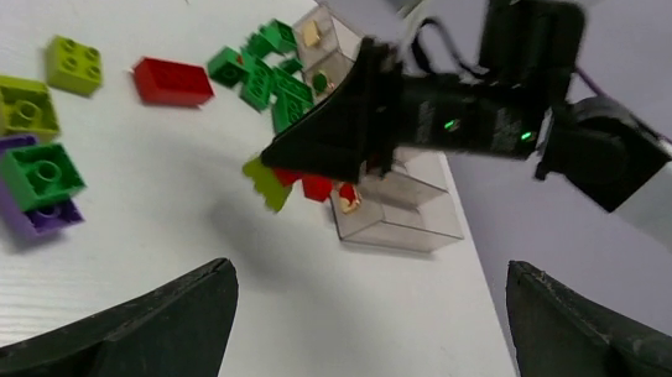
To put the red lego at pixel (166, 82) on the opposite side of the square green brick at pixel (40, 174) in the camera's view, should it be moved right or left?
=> left
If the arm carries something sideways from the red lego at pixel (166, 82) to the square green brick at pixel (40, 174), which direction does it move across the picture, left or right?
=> left
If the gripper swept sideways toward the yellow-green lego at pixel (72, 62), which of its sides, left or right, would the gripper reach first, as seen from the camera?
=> right
